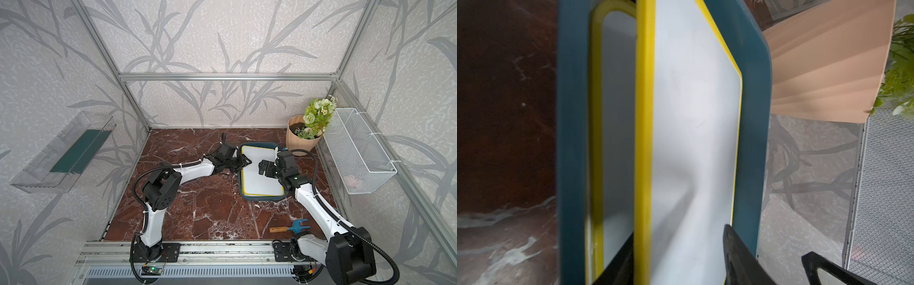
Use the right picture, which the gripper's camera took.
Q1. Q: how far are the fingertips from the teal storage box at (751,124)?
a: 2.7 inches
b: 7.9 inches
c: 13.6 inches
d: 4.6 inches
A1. b

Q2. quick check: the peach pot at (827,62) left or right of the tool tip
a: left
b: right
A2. b

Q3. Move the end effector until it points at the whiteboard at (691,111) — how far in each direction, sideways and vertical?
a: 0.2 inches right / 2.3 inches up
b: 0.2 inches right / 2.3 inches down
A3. a

